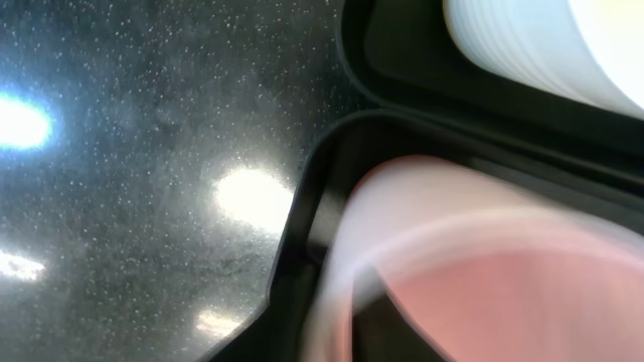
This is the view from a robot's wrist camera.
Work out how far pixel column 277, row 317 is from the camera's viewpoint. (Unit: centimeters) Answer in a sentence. Pixel column 277, row 317 has a depth from the camera of 7.1 centimeters.
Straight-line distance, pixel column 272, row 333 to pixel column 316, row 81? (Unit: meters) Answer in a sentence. The segment joining pixel column 272, row 333 and pixel column 316, row 81 has a length of 0.094 meters.
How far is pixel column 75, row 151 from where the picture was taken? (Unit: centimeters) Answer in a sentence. Seen from the camera, pixel column 75, row 151 lies at a depth of 14.4 centimeters.
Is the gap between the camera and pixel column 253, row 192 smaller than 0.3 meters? Yes.
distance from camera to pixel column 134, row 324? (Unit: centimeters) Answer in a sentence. The camera sees pixel column 134, row 324 at a depth of 16.9 centimeters.
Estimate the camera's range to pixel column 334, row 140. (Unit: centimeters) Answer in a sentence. The distance between the lens and pixel column 334, row 140 is 13.0 centimeters.
